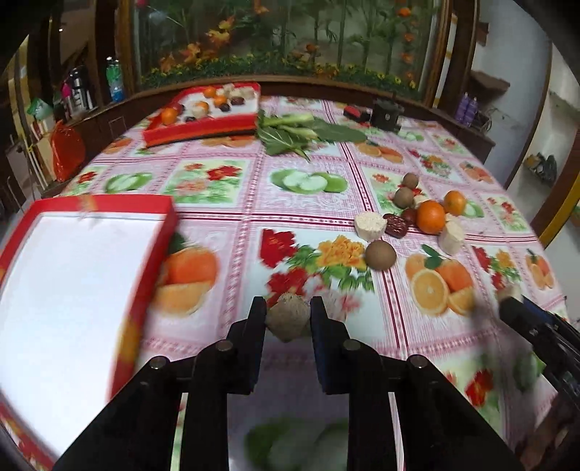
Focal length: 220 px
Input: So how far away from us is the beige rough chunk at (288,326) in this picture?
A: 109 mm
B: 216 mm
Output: A: 109 mm
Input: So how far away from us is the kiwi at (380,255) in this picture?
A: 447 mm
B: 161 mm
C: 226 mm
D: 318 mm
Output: B: 161 mm
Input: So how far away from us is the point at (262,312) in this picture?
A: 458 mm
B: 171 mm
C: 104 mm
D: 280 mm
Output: C: 104 mm
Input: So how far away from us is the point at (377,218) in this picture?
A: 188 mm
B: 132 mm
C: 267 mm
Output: A: 188 mm
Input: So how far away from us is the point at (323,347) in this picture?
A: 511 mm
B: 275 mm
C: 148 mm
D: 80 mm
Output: D: 80 mm
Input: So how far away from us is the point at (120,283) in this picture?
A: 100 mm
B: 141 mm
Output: B: 141 mm
